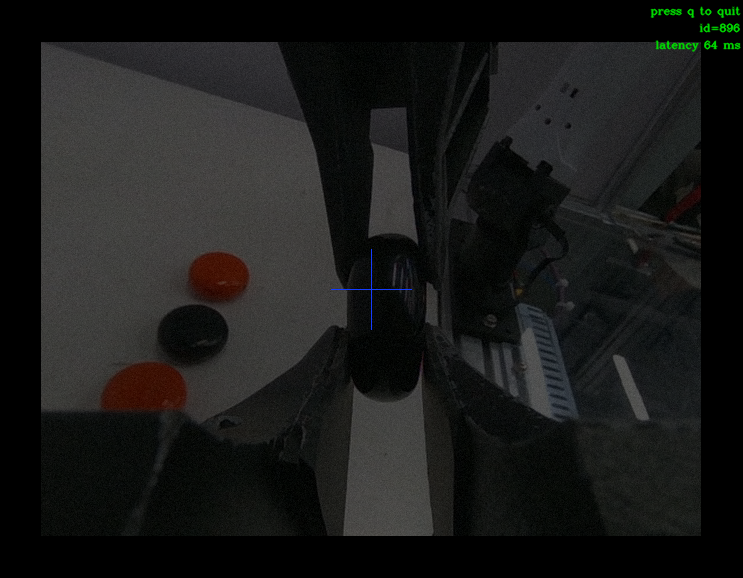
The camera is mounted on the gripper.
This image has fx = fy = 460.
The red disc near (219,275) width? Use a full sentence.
The red disc near (219,275) is approximately 4.8 cm in width.

